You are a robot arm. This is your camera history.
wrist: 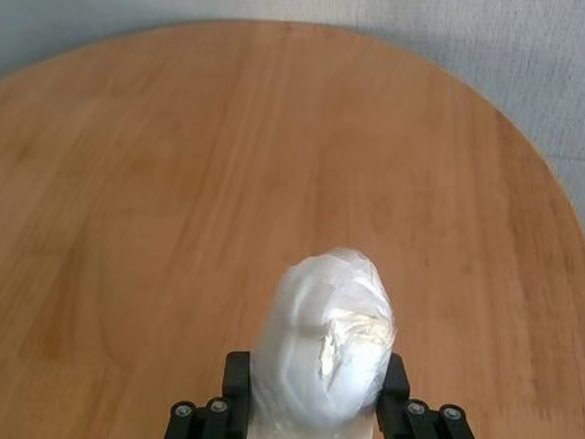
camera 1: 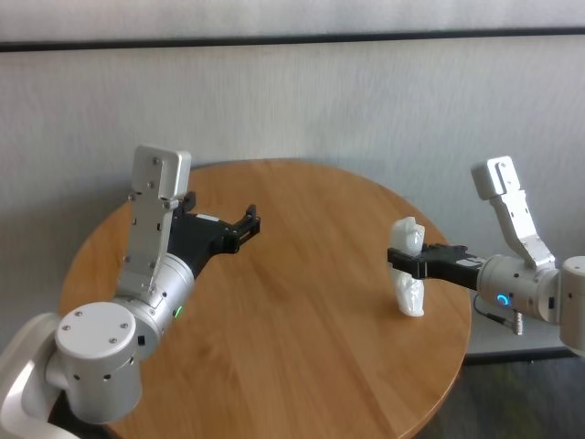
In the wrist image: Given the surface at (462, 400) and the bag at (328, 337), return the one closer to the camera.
The bag at (328, 337).
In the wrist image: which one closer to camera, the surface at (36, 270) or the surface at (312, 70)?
The surface at (36, 270).
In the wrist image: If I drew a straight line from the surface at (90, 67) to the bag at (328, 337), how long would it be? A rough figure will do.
44 cm.
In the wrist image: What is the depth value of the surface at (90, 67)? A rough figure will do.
49 cm.
